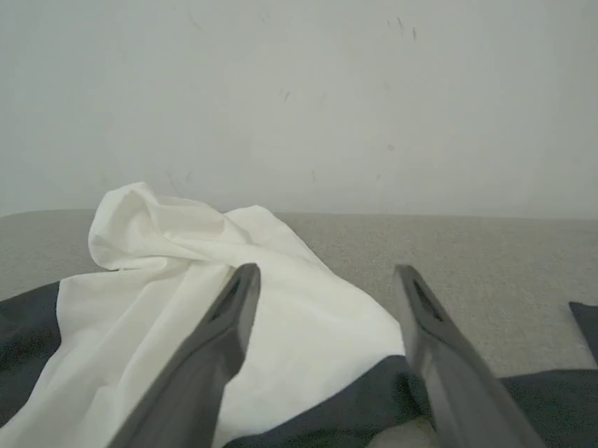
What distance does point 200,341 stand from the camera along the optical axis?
0.263 ft

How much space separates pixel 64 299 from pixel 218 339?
287 millimetres

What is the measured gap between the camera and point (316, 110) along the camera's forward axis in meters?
0.53

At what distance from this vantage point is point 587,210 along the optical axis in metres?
0.51

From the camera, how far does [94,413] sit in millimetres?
233

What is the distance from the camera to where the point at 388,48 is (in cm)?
45.5

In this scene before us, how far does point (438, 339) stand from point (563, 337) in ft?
0.78

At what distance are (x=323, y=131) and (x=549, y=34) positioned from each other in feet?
1.05

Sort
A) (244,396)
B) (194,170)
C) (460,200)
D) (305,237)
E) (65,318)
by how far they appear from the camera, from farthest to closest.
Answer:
(194,170) → (460,200) → (305,237) → (65,318) → (244,396)

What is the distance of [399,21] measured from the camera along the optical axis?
1.427 ft

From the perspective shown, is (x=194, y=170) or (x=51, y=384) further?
(x=194, y=170)

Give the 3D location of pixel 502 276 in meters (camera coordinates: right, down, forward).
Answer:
(0.188, 0.049, 0.305)

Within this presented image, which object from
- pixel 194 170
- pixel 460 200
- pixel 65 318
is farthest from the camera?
pixel 194 170

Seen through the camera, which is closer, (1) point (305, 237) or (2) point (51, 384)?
(2) point (51, 384)

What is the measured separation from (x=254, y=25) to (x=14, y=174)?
1.999 ft

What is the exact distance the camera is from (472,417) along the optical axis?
6.1 cm

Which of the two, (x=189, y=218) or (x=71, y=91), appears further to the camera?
(x=71, y=91)

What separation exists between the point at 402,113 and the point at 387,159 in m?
0.07

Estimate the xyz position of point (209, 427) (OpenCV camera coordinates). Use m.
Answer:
(-0.019, 0.042, 0.072)

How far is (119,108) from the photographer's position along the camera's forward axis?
601 millimetres

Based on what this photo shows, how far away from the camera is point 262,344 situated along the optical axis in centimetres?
26.0

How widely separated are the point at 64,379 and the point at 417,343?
0.867 feet

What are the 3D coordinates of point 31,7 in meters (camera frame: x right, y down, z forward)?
(-0.403, -0.327, 0.538)
